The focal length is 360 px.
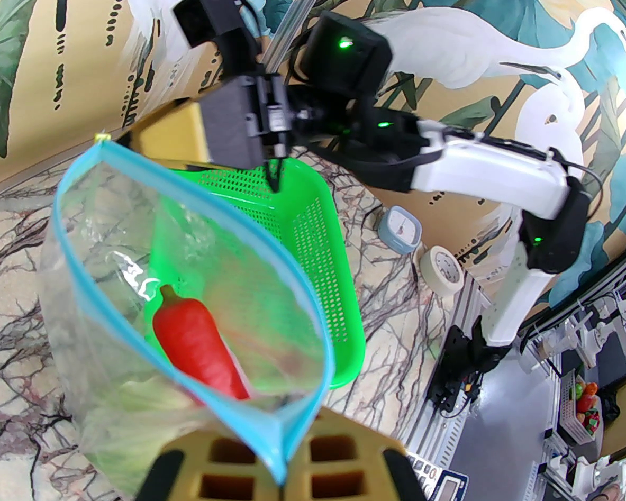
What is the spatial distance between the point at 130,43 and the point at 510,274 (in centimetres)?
66.1

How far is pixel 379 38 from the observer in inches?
9.47

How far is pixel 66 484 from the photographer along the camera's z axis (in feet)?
0.769

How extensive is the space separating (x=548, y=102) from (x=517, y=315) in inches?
18.70

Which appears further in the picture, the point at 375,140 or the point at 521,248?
the point at 521,248

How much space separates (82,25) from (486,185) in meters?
0.532

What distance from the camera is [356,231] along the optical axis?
71.4 centimetres

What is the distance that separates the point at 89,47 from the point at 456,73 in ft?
2.300

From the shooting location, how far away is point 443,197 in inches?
31.68

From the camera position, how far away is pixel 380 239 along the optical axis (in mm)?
739

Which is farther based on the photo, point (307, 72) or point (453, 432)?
point (453, 432)

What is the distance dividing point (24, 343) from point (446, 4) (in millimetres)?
933

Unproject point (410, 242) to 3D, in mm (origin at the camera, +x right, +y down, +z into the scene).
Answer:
(208, -17, 736)

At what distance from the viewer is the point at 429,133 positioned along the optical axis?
0.975 ft

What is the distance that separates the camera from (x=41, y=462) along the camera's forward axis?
23.1 centimetres

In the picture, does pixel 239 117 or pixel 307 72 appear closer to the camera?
pixel 239 117

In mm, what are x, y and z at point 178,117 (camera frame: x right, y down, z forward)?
(-75, -75, 180)

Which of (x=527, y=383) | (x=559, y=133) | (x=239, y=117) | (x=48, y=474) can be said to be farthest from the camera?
(x=527, y=383)

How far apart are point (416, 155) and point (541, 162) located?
0.471 ft

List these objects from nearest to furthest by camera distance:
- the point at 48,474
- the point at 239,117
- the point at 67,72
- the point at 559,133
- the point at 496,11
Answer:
1. the point at 239,117
2. the point at 48,474
3. the point at 67,72
4. the point at 496,11
5. the point at 559,133

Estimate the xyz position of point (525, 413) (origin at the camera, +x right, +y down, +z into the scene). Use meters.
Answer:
(0.546, 0.413, 0.681)

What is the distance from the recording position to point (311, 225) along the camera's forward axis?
0.568 m

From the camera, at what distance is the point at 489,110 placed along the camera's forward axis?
2.139 feet
